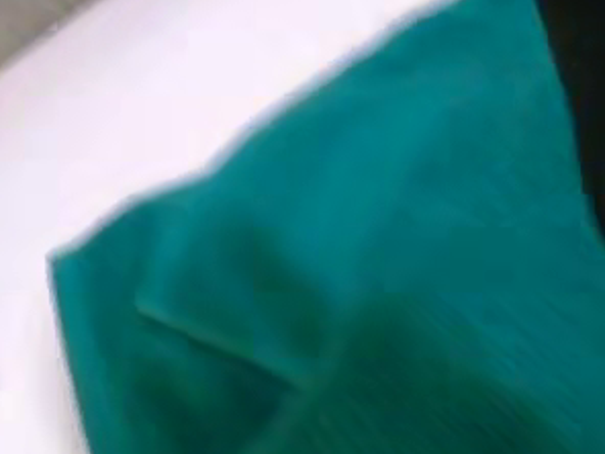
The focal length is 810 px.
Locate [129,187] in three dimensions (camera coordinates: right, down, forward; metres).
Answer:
(-0.097, -0.022, 0.441)

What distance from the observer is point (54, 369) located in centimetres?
34.5

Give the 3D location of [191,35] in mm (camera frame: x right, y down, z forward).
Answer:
(-80, -136, 563)

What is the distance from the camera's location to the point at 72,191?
464mm

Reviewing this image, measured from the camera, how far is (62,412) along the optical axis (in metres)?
0.324

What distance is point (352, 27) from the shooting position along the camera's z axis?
1.548 feet

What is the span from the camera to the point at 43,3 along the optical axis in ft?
2.304

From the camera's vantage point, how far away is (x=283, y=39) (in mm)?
498

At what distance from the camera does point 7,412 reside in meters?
0.335

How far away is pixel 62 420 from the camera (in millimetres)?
321

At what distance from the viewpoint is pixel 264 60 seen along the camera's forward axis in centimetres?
48.8
